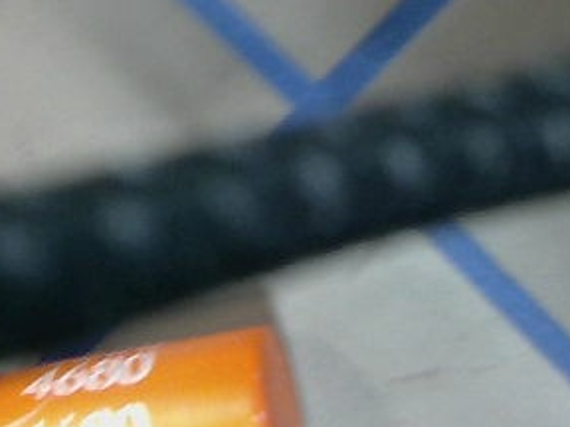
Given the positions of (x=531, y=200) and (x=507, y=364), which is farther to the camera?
(x=507, y=364)

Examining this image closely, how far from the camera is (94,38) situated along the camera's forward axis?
0.856 feet

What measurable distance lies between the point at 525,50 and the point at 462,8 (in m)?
0.021

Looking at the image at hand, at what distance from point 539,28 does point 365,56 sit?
0.158 ft

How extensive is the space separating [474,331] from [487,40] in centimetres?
8.5

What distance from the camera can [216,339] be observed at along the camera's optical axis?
0.254 meters

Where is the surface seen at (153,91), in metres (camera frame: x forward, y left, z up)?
(0.263, 0.038, 0.035)

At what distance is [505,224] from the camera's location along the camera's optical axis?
10.22 inches

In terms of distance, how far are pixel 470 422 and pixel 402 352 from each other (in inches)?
1.14

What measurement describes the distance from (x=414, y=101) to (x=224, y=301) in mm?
83

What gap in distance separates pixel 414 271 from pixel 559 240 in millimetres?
42

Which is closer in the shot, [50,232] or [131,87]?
[50,232]

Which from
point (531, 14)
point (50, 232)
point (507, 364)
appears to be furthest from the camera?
point (507, 364)

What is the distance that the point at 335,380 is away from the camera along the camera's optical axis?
27.8cm

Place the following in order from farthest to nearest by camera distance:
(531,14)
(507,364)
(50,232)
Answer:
(507,364)
(531,14)
(50,232)

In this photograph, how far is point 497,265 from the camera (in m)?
0.263

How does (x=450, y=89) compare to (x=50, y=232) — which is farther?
(x=450, y=89)

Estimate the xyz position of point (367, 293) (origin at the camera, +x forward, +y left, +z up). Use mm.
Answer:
(270, -24, -23)

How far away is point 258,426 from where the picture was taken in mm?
238

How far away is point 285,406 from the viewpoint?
10.30 inches

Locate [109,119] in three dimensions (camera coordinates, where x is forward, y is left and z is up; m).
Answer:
(0.266, 0.050, 0.027)

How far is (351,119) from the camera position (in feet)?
0.823

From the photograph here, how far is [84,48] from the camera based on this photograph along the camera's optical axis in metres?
0.262
